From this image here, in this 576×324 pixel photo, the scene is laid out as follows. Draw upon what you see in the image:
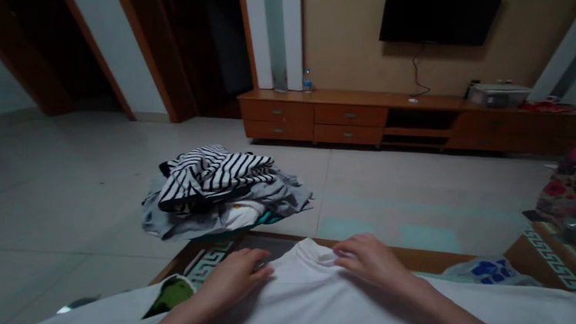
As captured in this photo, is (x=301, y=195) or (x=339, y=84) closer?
(x=301, y=195)

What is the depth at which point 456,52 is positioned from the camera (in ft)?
5.115

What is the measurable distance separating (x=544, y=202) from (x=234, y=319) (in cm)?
139.3

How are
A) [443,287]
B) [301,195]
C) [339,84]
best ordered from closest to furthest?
1. [443,287]
2. [301,195]
3. [339,84]

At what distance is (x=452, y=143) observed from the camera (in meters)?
1.660

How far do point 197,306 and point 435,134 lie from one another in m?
1.849

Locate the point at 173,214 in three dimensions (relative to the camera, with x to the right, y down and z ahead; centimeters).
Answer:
(-20.9, 13.4, 50.4)

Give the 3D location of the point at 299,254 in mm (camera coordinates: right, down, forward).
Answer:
(24, 228, 442)

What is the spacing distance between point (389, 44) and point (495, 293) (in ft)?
6.513

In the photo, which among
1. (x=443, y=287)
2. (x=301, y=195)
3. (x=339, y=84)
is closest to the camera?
(x=443, y=287)

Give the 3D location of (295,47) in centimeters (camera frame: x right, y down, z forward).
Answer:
(6.7, -110.3, 179.3)

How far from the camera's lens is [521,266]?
55.9 cm

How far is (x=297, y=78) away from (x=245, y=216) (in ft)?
5.773

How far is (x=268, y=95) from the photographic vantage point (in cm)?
208.7

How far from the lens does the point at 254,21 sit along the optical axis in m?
1.721

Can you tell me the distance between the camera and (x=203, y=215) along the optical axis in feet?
1.621

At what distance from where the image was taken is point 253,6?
165.5 cm

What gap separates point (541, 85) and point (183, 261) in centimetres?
259.6

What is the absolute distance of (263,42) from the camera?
1801 millimetres

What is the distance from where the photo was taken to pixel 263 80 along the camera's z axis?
2018 mm

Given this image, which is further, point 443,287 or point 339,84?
point 339,84

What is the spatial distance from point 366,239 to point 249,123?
1.735 meters
